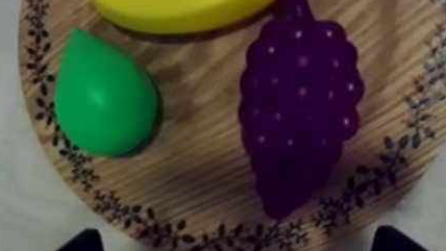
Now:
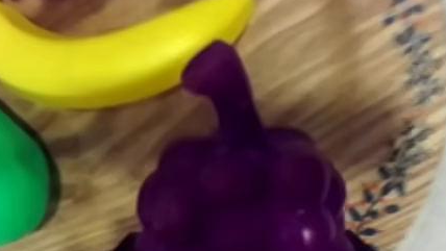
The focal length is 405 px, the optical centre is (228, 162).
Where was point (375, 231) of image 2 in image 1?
[430, 116]
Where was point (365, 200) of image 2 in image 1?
[417, 91]
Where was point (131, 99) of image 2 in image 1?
[228, 19]
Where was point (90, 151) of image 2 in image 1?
[190, 76]
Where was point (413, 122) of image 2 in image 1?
[443, 25]
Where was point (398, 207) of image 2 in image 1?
[445, 95]
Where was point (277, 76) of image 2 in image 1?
[335, 2]
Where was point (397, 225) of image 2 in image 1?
out of view
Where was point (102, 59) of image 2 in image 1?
out of view
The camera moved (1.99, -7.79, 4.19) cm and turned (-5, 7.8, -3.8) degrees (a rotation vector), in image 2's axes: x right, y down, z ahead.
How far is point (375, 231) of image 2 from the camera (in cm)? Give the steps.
Match in image 1: (430, 116)
Lens distortion: too large to triangulate
Depth ≈ 20.1 cm
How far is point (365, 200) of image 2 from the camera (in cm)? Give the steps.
Match in image 1: (417, 91)
Lens distortion: too large to triangulate
Depth ≈ 19.9 cm
